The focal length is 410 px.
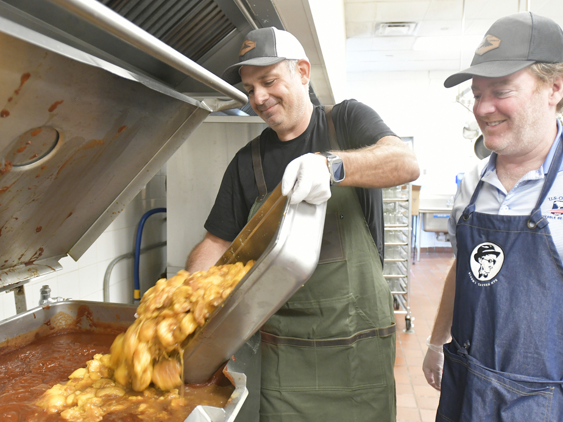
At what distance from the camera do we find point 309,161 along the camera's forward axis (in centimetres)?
124

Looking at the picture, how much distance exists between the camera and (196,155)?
9.99ft

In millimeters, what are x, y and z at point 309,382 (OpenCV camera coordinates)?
(112, 663, 1572)

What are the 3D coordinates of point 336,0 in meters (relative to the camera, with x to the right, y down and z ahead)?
(0.50, -1.88, 3.71)

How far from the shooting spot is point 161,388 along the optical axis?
117cm

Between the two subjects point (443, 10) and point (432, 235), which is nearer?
point (443, 10)

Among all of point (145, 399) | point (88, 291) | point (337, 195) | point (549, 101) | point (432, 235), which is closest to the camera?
point (145, 399)

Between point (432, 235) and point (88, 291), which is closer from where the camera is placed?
point (88, 291)

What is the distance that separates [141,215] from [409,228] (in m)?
3.06

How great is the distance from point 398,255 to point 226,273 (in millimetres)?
3699

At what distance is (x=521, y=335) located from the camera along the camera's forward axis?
1230mm

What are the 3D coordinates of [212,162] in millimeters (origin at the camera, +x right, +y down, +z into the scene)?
(-494, -350, 3033)

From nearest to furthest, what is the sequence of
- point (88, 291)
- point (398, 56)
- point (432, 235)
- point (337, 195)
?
1. point (337, 195)
2. point (88, 291)
3. point (398, 56)
4. point (432, 235)

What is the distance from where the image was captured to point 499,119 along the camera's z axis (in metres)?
1.33

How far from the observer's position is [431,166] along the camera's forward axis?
911 centimetres

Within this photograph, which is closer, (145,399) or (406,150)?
(145,399)

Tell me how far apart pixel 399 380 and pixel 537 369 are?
8.08 feet

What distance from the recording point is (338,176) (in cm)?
135

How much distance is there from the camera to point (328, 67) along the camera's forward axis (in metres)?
2.96

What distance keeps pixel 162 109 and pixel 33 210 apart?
1.70 ft

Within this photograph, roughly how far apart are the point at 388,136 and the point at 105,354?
1276 mm

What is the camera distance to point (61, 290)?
2.33 m

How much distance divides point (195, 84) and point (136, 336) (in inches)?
36.4
